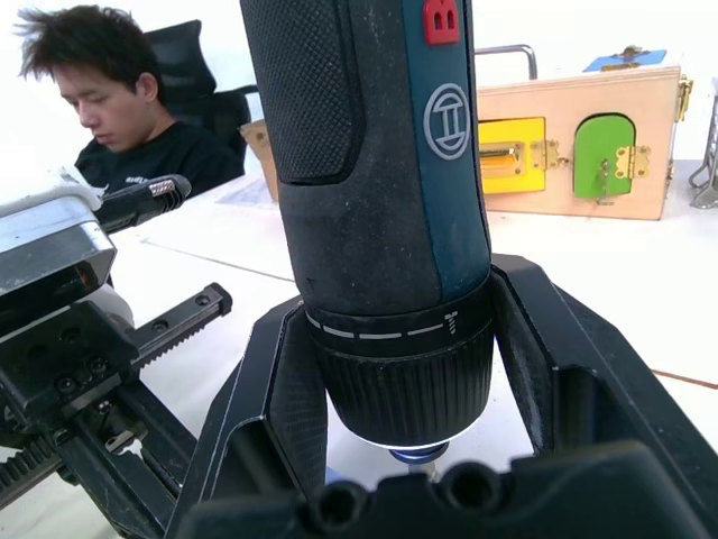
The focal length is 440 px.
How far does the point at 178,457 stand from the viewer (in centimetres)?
12.2

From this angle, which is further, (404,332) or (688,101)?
(688,101)

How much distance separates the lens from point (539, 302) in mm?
70

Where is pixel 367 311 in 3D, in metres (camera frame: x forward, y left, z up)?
(0.073, -0.001, -0.007)

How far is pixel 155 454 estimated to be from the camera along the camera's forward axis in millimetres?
123

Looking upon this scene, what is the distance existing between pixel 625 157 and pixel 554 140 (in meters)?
0.06

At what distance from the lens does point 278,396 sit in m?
0.07

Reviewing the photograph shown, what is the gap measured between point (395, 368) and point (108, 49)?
1006mm

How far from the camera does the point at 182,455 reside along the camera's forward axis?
0.401 feet

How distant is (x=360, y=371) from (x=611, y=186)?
369 millimetres

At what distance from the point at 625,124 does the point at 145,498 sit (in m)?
0.39

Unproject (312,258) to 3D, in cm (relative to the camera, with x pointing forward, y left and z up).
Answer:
(7.4, 0.8, 0.2)

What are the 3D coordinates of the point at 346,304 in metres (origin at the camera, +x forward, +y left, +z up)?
(0.074, 0.002, -0.006)

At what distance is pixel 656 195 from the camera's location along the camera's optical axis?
0.36 meters

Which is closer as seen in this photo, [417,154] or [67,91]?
[417,154]

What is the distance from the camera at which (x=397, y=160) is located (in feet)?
0.21

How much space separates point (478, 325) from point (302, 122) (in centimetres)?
4.6

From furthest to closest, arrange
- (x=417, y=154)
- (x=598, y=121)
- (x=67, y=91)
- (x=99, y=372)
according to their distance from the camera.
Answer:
(x=67, y=91) > (x=598, y=121) > (x=99, y=372) > (x=417, y=154)

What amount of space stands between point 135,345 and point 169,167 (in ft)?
2.77

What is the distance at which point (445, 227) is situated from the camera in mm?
69

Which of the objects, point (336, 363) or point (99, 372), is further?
point (99, 372)

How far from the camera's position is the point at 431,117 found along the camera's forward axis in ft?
0.21

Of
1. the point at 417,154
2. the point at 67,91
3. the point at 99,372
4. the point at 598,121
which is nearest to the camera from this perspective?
the point at 417,154
